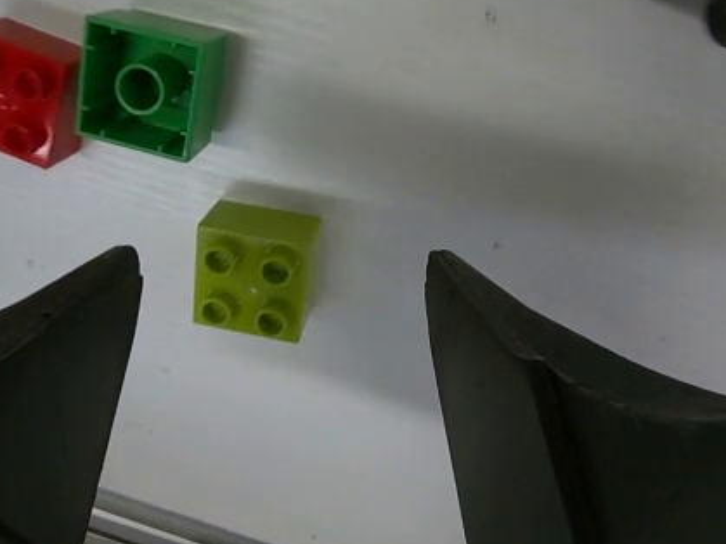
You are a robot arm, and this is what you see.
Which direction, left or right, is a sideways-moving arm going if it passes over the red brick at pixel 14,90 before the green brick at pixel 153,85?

right

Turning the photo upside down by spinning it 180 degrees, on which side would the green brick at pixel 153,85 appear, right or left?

right

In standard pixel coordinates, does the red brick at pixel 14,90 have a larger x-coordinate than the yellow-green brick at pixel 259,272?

no

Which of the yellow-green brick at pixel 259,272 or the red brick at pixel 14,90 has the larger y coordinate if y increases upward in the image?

the red brick

